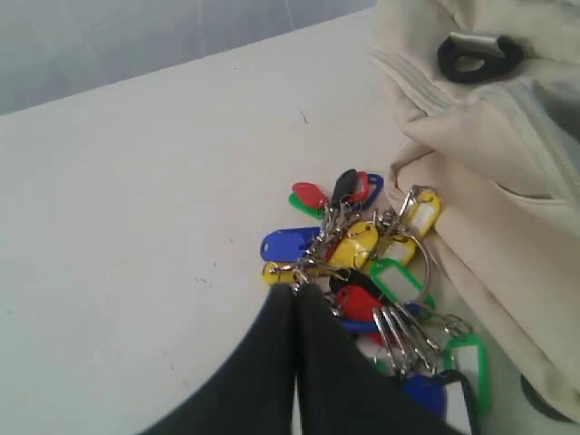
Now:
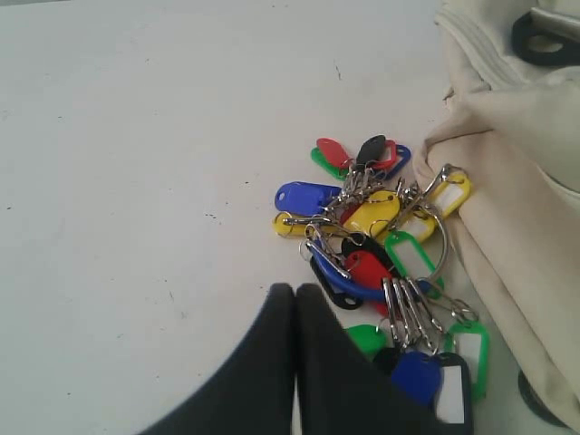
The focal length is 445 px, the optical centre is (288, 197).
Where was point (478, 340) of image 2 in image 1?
[475, 351]
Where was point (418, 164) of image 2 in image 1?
[389, 190]
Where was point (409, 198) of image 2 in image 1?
[385, 224]
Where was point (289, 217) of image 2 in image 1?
[275, 267]
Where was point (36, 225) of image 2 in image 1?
[38, 322]
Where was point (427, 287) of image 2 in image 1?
[416, 309]
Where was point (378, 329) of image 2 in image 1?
[376, 360]
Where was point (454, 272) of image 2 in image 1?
[442, 287]
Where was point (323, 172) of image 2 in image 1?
[303, 215]
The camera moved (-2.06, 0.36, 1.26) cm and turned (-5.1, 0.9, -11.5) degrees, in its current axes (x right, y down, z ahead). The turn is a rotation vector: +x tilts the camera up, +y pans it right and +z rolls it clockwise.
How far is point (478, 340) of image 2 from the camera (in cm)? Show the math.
In image 1: (475, 351)
Lens distortion: small
Without the rotation = (475, 351) rotated by (5.1, -0.9, 11.5) degrees = (432, 339)
Parallax in x = 432 − 478 = -46 px
Pixels from centre = 432 − 288 = 144 px
Depth = (focal length × move right − pixels from centre × move ahead) / parallax = (445 × (-2.06) − 144 × 1.26) / (-46) = (-916.7 − 181.44) / (-46) = -1098.14 / (-46) = 23.9 cm
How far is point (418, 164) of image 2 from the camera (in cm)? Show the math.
In image 1: (389, 190)
Lens distortion: small
Without the rotation = (389, 190) rotated by (5.1, -0.9, 11.5) degrees = (385, 170)
Parallax in x = 385 − 418 = -33 px
Pixels from centre = 385 − 288 = 97 px
Depth = (focal length × move right − pixels from centre × move ahead) / parallax = (445 × (-2.06) − 97 × 1.26) / (-33) = (-916.7 − 122.22) / (-33) = -1038.92 / (-33) = 31.5 cm
